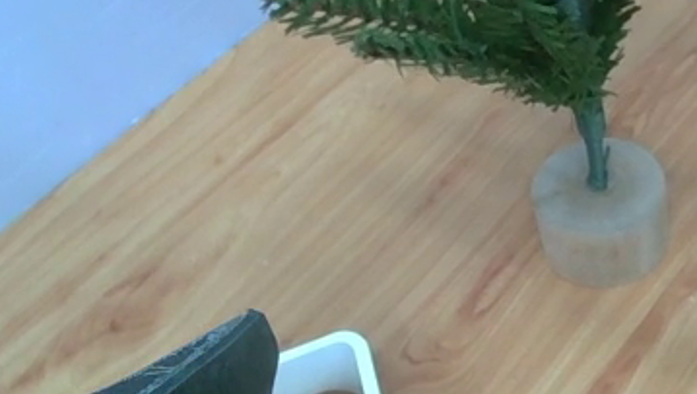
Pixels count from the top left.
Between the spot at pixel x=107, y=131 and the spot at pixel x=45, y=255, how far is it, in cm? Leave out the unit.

11.3

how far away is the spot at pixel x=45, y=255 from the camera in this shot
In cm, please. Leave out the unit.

63.1

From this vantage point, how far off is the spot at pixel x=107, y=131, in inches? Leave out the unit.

27.3

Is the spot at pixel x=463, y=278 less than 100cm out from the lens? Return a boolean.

true

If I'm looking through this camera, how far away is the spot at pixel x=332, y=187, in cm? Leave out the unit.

58.9

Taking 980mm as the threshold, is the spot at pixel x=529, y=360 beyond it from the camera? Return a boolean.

false

